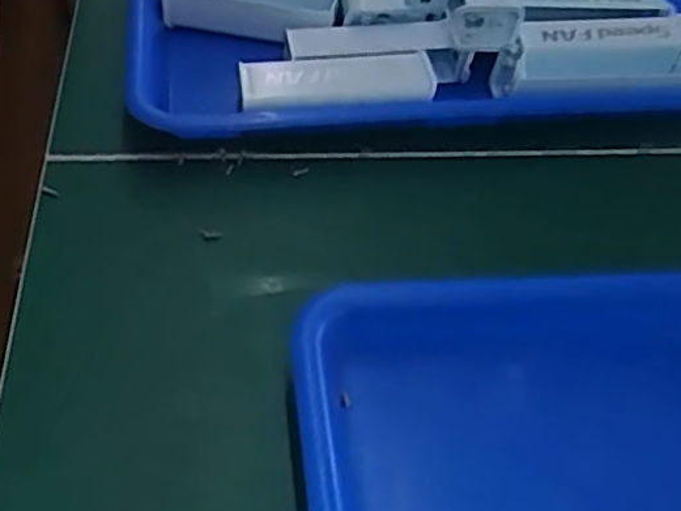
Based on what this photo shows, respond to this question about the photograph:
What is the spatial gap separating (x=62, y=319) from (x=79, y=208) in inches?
2.66

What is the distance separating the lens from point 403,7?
0.43 meters

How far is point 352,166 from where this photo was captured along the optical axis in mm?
415

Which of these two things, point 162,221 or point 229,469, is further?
point 162,221

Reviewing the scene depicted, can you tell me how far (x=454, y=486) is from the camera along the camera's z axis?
317mm

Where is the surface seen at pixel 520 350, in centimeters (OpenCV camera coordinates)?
(7.1, 3.8, 33.4)

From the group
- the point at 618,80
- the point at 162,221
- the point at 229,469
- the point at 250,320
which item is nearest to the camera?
the point at 229,469

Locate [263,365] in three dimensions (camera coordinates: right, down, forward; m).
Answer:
(-0.031, 0.044, 0.322)

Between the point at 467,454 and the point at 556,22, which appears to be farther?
the point at 556,22

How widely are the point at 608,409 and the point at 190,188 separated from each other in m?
0.21

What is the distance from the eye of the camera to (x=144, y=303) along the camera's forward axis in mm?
341

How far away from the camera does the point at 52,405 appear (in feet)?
1.01

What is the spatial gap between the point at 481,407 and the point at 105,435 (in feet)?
0.48

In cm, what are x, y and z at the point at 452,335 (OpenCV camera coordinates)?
(4.4, 3.1, 32.8)

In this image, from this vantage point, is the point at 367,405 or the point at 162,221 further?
the point at 162,221

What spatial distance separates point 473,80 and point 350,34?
7.2 cm

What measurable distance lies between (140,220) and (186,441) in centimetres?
12.0

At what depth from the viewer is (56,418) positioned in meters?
0.31

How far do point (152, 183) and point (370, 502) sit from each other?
186mm

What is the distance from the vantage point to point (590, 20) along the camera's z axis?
46.2 cm

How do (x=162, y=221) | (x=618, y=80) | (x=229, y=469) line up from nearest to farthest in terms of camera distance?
(x=229, y=469) < (x=162, y=221) < (x=618, y=80)

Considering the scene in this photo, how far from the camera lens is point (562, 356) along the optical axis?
336 millimetres

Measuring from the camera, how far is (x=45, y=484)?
29.2 cm
